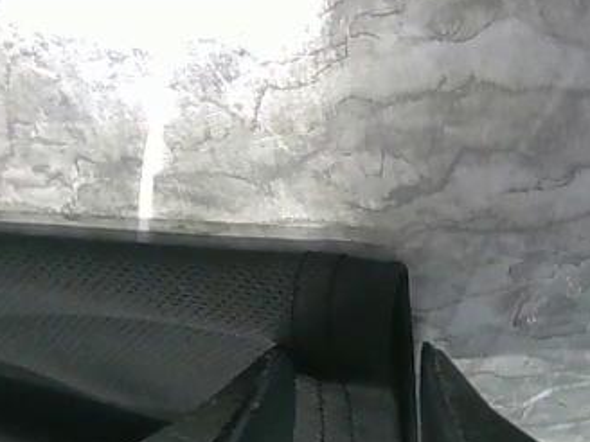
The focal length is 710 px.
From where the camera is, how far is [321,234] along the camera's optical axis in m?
0.138

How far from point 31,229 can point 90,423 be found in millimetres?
56

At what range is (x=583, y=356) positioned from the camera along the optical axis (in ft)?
0.463

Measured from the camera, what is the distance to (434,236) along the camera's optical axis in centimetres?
13.2

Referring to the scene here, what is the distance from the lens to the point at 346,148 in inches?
4.92

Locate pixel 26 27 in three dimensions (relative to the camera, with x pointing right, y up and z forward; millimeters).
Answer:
(-44, 32, 126)

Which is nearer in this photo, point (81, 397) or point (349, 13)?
point (349, 13)

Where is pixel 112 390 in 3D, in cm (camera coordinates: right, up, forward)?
(-4.4, -4.1, 17.5)

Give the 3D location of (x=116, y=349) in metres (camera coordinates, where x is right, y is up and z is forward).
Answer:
(-0.041, -0.030, 0.166)

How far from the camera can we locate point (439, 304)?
14.2 centimetres

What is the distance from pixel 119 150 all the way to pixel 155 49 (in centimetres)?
2.4

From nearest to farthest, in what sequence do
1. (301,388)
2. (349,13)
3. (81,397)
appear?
(349,13), (301,388), (81,397)

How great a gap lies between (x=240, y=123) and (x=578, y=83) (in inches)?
2.25

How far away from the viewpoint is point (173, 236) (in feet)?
0.485

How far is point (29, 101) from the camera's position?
136mm

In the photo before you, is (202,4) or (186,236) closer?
(202,4)

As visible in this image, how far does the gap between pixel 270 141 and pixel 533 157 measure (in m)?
0.046

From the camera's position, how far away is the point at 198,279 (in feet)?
0.479

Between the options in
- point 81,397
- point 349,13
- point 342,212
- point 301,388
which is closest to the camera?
point 349,13

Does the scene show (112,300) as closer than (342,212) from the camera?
No

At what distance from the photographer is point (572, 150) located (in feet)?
0.374

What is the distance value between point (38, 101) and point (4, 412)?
93mm

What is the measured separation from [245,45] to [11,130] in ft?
0.170
